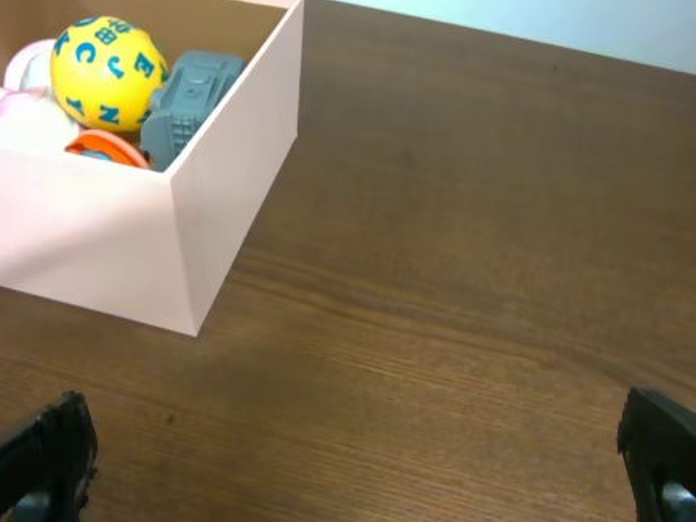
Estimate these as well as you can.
> In the wrist cam, what up/down offset separates the end effector's pointing axis from the yellow ball @ (109, 64)?
It's 1.5 inches up.
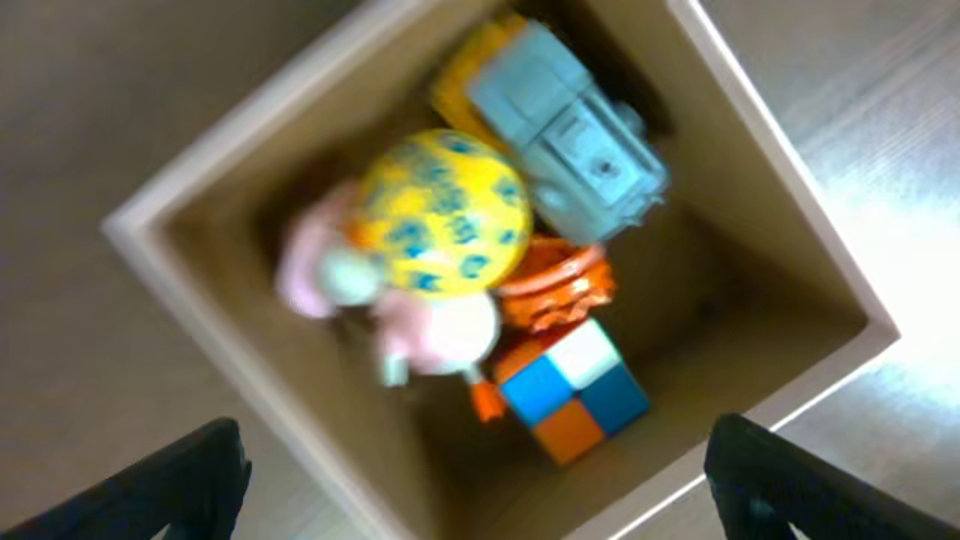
> In the wrist cam, what up/down offset separates the end effector's pointing axis from the yellow ball @ (441, 219)?
It's 0.5 inches up.
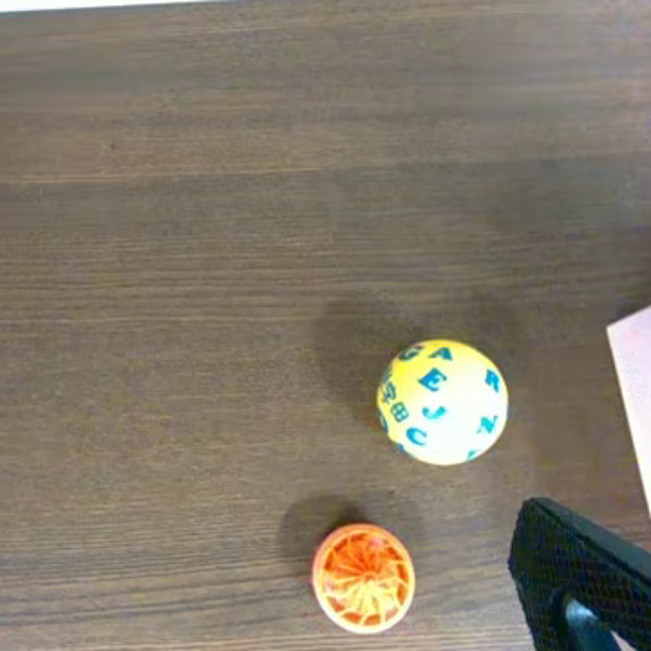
> In the wrist cam, what up/down offset separates the end effector's pointing axis from the orange lattice toy @ (360, 570)?
It's 6.7 inches down.
